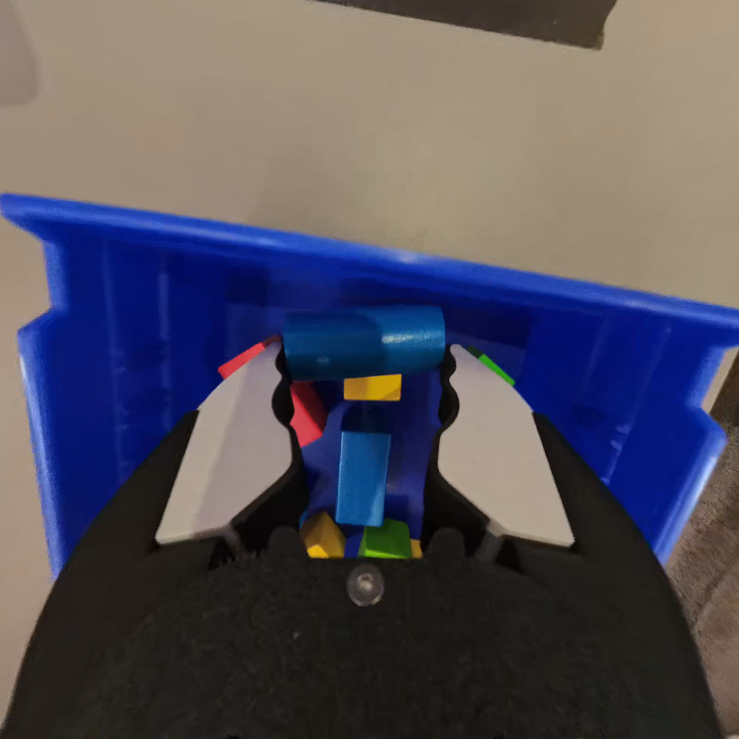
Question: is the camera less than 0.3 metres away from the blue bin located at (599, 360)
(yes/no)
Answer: Yes.

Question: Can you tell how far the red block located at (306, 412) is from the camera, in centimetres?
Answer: Looks like 17.0 centimetres.

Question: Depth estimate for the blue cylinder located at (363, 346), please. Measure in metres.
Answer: 0.118 metres, roughly.

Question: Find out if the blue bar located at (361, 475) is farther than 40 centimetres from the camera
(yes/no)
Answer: No.

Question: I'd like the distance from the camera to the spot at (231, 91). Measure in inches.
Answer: Somewhere near 6.3 inches.

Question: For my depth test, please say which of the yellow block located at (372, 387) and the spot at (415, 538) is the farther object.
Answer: The spot at (415, 538) is the farther one.

